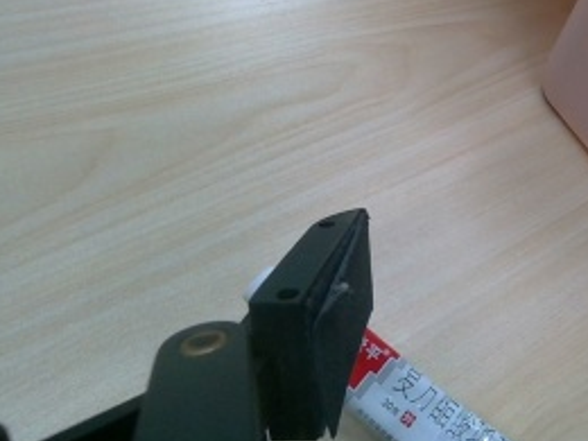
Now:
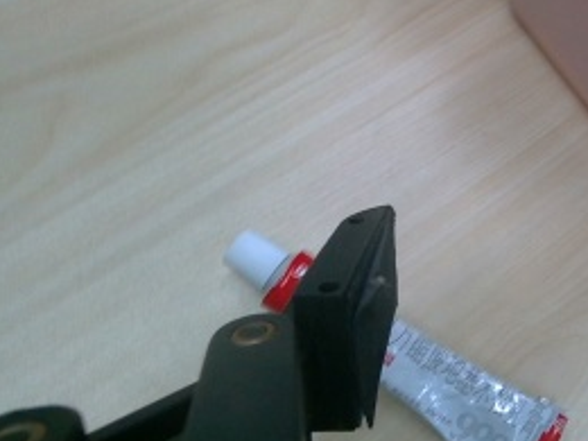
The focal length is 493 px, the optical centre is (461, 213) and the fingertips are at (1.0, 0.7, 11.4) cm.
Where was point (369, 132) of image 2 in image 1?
[403, 190]
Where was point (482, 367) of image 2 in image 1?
out of view
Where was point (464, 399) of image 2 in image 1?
out of view
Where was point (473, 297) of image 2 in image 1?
[502, 364]
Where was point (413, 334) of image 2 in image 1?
[438, 392]
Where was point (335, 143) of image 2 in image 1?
[368, 197]
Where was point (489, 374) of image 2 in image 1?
out of view
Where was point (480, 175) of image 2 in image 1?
[510, 241]
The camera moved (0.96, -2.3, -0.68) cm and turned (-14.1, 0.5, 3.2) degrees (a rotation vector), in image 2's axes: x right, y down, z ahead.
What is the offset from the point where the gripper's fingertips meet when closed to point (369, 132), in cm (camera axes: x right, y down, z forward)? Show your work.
In image 1: (403, 190)
Lens distortion: small
Without the rotation = (403, 190) rotated by (14.1, -0.5, -3.2) degrees = (391, 68)
Parallax in y = 68 - 132 = -64 px
Pixels from centre = 68 - 213 = -145 px
Depth = (focal length * move down - pixels from centre * move ahead) / parallax = (493 * (-2.3) - (-145) * (-0.68)) / (-64) = (-1133.9 - 98.6) / (-64) = -1232.5 / (-64) = 19.3 cm
Right of the camera = (x - centre x) * depth / focal length = (369 - 461) * 19.3 / 493 = -3.6 cm
Down from the camera = (y - centre y) * depth / focal length = (132 - 213) * 19.3 / 493 = -3.2 cm
Offset = (right, down, depth) - fingertips = (-3.6, -3.2, 19.3) - (1.0, 0.7, 11.4) = (-4.6, -3.9, 7.9) cm
If I closed now, would that point be between the fingertips? no
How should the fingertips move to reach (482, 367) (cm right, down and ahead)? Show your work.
In image 1: out of view, so can't triangulate
Depth by eye ≈ 18.1 cm
Right of the camera = (x - centre x) * depth / focal length = (482 - 461) * 18.1 / 493 = 0.8 cm
Down from the camera = (y - centre y) * depth / focal length = (367 - 213) * 18.1 / 493 = 5.7 cm
Offset = (right, down, depth) - fingertips = (0.8, 5.7, 18.1) - (1.0, 0.7, 11.4) = (-0.2, 5.0, 6.7) cm
If I closed now, would that point be between the fingertips? no
